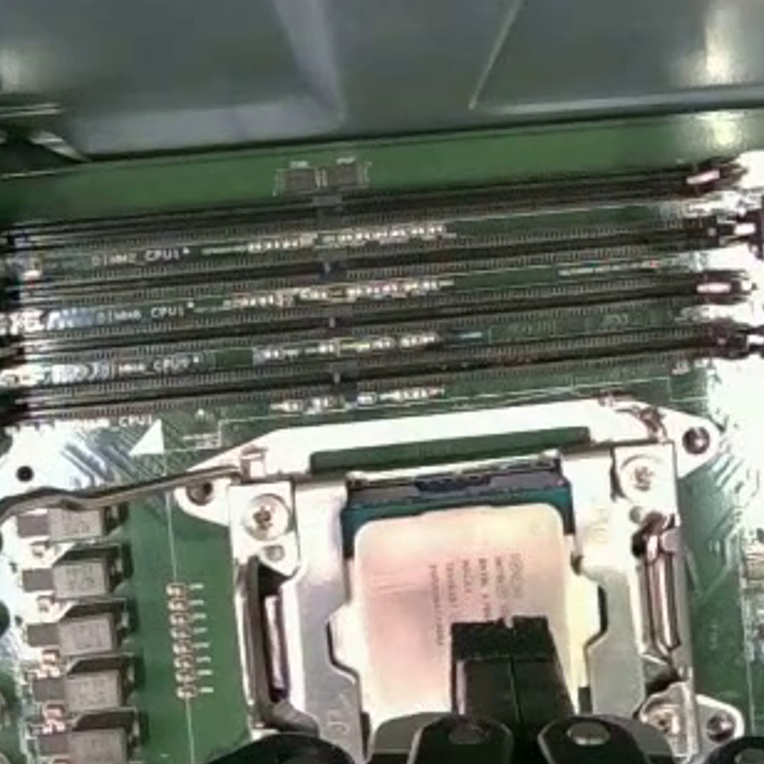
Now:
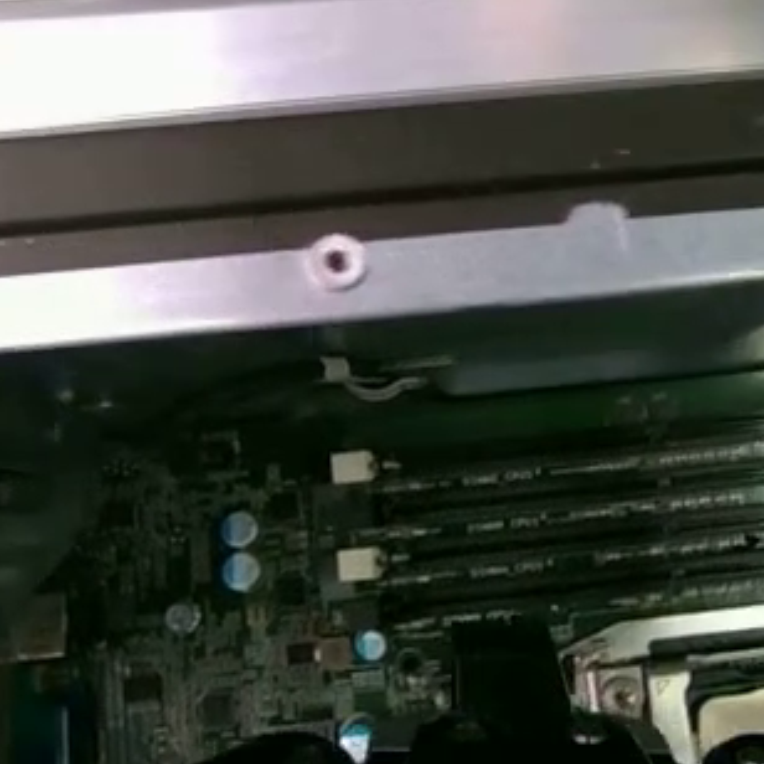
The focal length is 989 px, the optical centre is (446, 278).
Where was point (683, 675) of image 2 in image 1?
[340, 494]
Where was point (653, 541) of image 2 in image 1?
[324, 337]
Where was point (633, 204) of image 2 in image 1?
moved
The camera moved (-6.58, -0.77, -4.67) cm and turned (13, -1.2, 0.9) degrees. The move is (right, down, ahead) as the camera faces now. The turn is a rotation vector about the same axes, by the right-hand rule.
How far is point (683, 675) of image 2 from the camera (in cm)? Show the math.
In image 1: (340, 494)
Lens distortion: small
Corrected for the turn = (340, 494) rotated by (-13, 1.2, -0.9) degrees = (359, 747)
Shift in x = 359 - 683 = -324 px
Pixels from centre = 359 - 446 = -87 px
Depth = (focal length * move right - pixels from centre * move ahead) / shift = (989 * (-6.58) - (-87) * (-4.67)) / (-324) = (-6507.62 - 406.29) / (-324) = -6913.91 / (-324) = 21.3 cm
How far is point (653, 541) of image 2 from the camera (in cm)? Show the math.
In image 1: (324, 337)
Lens distortion: small
Corrected for the turn = (324, 337) rotated by (-13, 1.2, -0.9) degrees = (343, 571)
Shift in x = 343 - 653 = -310 px
Pixels from centre = 343 - 446 = -103 px
Depth = (focal length * move right - pixels from centre * move ahead) / shift = (989 * (-6.58) - (-103) * (-4.67)) / (-310) = (-6507.62 - 481.01) / (-310) = -6988.63 / (-310) = 22.5 cm
